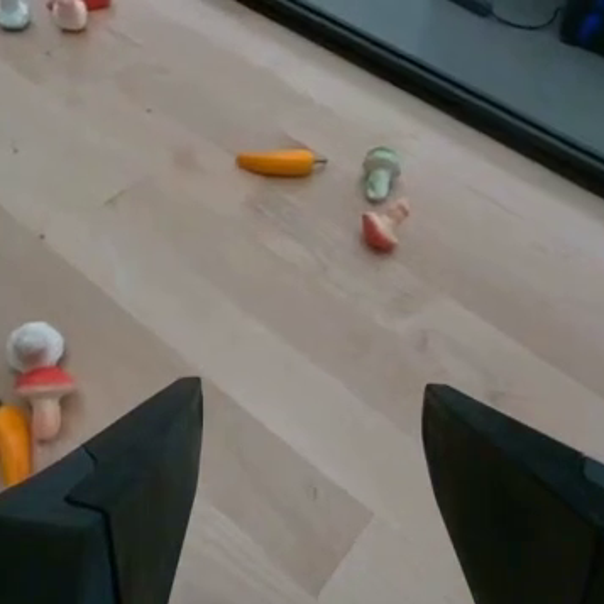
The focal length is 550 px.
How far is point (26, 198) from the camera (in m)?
0.362
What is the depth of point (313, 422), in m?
0.291
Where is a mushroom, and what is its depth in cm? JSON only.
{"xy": [44, 386], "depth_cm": 26.7}
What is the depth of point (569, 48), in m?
2.078
